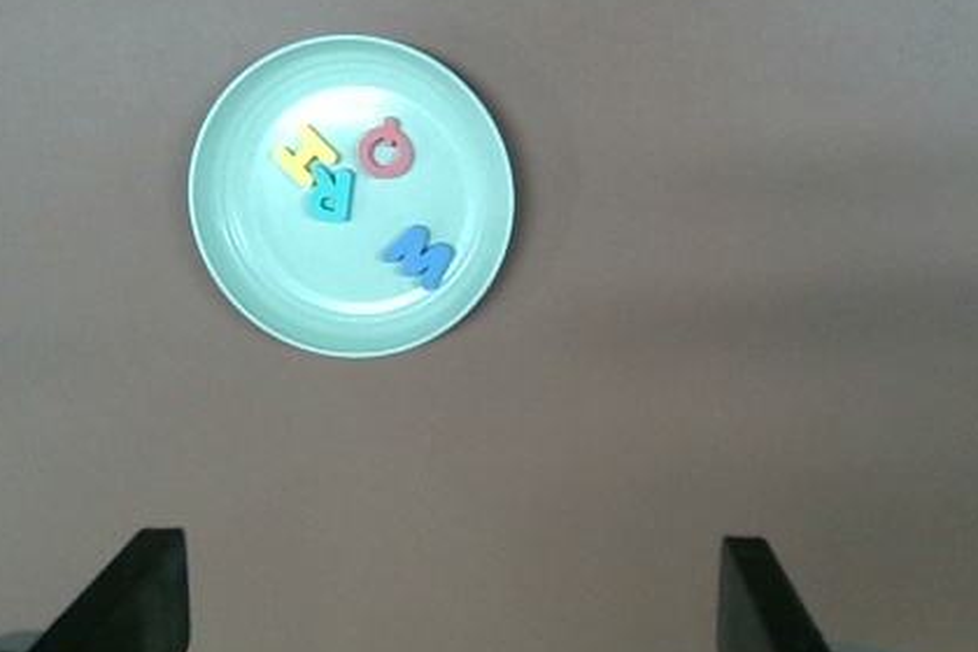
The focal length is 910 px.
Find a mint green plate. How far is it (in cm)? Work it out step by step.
Location: (327, 264)
Endpoints: (189, 196), (513, 196)
Apparent size = 513 - 189 = 324 px
True size ≈ 20.0 cm
Distance = focal length × true size / apparent size = 910 × 20.0 / 324 = 56.2 cm
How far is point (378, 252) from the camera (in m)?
0.580
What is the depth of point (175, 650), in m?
0.147
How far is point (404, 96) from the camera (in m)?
0.563
